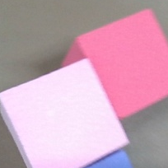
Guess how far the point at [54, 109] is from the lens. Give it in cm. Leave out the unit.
19.5
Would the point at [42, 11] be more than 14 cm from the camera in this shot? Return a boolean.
True
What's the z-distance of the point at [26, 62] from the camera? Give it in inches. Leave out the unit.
10.3
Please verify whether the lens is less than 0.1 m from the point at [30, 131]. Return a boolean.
False
